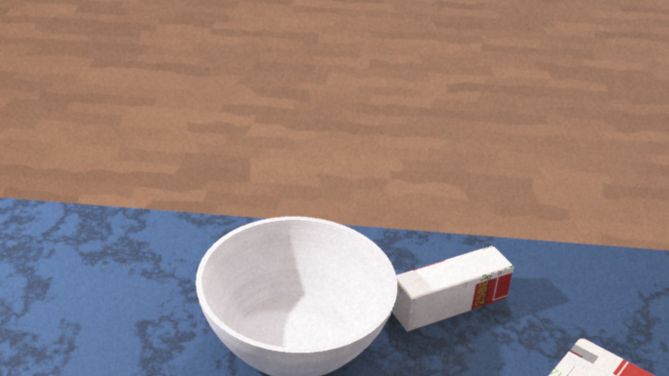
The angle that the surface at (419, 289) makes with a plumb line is 89 degrees.
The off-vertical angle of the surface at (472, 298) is 0 degrees.
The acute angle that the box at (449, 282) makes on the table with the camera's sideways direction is 27 degrees.
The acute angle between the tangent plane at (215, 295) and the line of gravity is 25 degrees.
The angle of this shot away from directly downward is 54 degrees.
